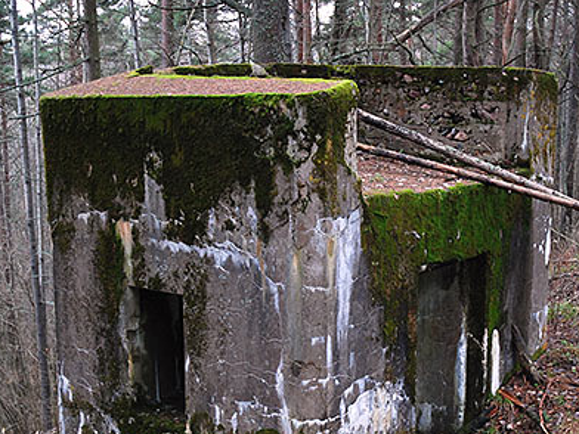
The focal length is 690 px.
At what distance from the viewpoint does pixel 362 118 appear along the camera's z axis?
6886 millimetres

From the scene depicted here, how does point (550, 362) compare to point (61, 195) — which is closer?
point (61, 195)

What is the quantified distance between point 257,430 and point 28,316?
14.2 m

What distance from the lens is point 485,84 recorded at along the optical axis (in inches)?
287

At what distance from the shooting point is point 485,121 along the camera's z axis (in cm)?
736

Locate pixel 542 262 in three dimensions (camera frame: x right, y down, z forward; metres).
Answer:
(2.95, 0.52, 7.85)

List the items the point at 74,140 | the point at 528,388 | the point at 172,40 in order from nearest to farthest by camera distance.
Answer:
the point at 74,140, the point at 528,388, the point at 172,40

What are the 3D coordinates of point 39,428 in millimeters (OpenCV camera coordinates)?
(-5644, 4802, 15943)

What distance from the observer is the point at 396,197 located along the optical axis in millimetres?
5658

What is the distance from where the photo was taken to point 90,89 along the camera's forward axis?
629 centimetres

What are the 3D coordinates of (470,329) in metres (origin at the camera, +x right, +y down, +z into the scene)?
(1.79, 1.12, 6.69)

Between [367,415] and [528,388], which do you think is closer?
[367,415]

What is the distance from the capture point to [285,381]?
17.1ft

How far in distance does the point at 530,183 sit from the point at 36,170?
42.0 feet

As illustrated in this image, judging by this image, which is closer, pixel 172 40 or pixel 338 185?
pixel 338 185

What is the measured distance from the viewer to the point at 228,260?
533 cm

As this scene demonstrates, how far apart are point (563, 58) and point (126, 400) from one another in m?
15.2

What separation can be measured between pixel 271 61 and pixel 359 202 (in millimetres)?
5346

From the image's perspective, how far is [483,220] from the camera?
6.63m

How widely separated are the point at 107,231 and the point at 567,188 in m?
14.4

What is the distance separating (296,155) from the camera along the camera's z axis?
501 cm

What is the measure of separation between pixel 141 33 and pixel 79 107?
19307 mm

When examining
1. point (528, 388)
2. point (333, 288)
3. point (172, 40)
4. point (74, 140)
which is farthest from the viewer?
point (172, 40)
